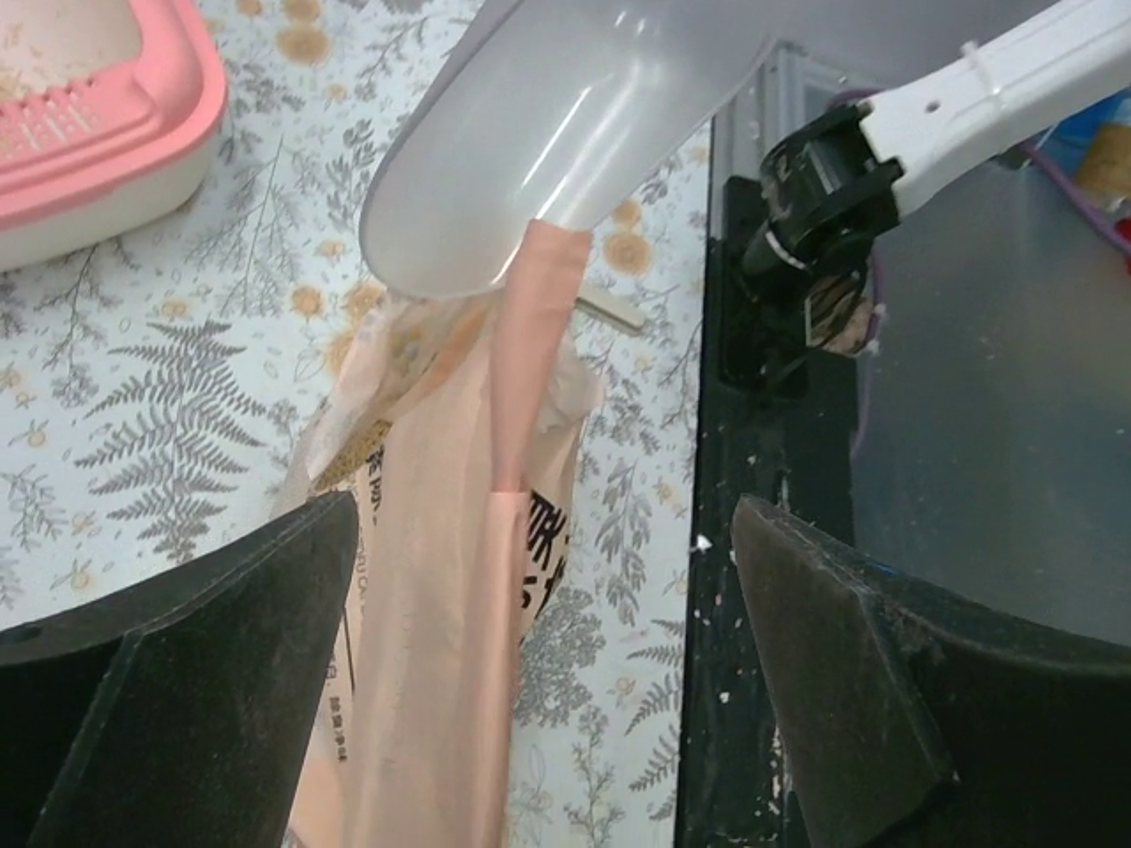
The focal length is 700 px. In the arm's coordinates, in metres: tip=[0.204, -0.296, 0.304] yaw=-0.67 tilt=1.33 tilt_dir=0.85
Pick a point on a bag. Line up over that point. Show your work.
Bag: at (485, 484)
Spot straight below the gripper: (533, 530)
Offset right in the picture ≈ -0.011 m
Offset up in the picture ≈ 0.012 m
Picture right, in the arm's axes = (cos(yaw), sin(yaw)) = (cos(-0.67), sin(-0.67)) = (0.784, -0.621)
Picture up, in the arm's axes = (-sin(yaw), cos(yaw)) = (0.621, 0.784)
Move = offset right × picture right + offset up × picture up = -0.011 × (0.784, -0.621) + 0.012 × (0.621, 0.784) = (-0.001, 0.016) m
New position = tip + move = (0.204, -0.296) + (-0.001, 0.016) = (0.203, -0.280) m
Length of the move = √((-0.001)² + 0.016²) = 0.016 m
Lined up already (within 0.02 m)? 0.016 < 0.02, so yes
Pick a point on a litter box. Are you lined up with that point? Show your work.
Litter box: at (112, 83)
Spot straight below the gripper: (533, 530)
Offset right in the picture ≈ -0.212 m
Offset up in the picture ≈ 0.288 m
Picture right, in the arm's axes = (cos(yaw), sin(yaw)) = (cos(-0.67), sin(-0.67)) = (0.784, -0.621)
Picture up, in the arm's axes = (-sin(yaw), cos(yaw)) = (0.621, 0.784)
Move = offset right × picture right + offset up × picture up = -0.212 × (0.784, -0.621) + 0.288 × (0.621, 0.784) = (0.013, 0.357) m
New position = tip + move = (0.204, -0.296) + (0.013, 0.357) = (0.217, 0.061) m
Length of the move = √(0.013² + 0.357²) = 0.357 m
Lined up (within 0.02 m)? 0.357 ≥ 0.02, so no
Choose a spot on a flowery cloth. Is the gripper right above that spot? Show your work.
Flowery cloth: at (170, 354)
Spot straight below the gripper: (533, 530)
Offset right in the picture ≈ -0.180 m
Offset up in the picture ≈ 0.177 m
Picture right, in the arm's axes = (cos(yaw), sin(yaw)) = (cos(-0.67), sin(-0.67)) = (0.784, -0.621)
Picture up, in the arm's axes = (-sin(yaw), cos(yaw)) = (0.621, 0.784)
Move = offset right × picture right + offset up × picture up = -0.180 × (0.784, -0.621) + 0.177 × (0.621, 0.784) = (-0.031, 0.251) m
New position = tip + move = (0.204, -0.296) + (-0.031, 0.251) = (0.173, -0.045) m
Length of the move = √((-0.031)² + 0.251²) = 0.253 m
Lined up (within 0.02 m)? 0.253 ≥ 0.02, so no
